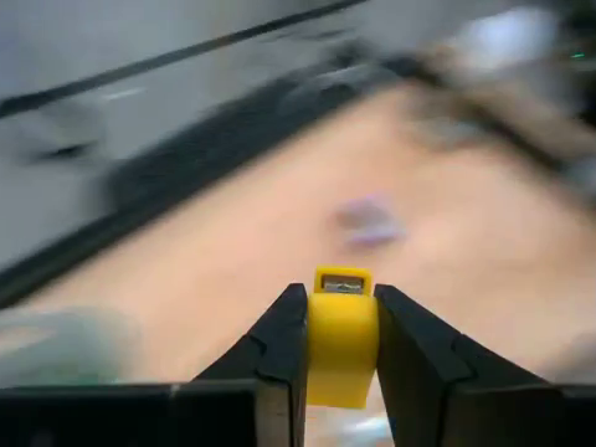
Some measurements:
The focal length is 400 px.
Give me the depth of the spot at pixel 279,198.
[a] 39 cm
[b] 122 cm
[c] 22 cm
[d] 69 cm
Answer:
[a] 39 cm
Estimate the distance from the camera to the spot at pixel 258,44.
[a] 406 cm
[b] 210 cm
Answer:
[b] 210 cm
Report the depth value at the small yellow stapler @ 342,334.
[a] 1 cm
[b] 9 cm
[c] 3 cm
[d] 5 cm
Answer:
[b] 9 cm
Answer this for the image: the spot at pixel 221,365 closer to the camera than the spot at pixel 173,339?
[a] No
[b] Yes
Answer:
[b] Yes
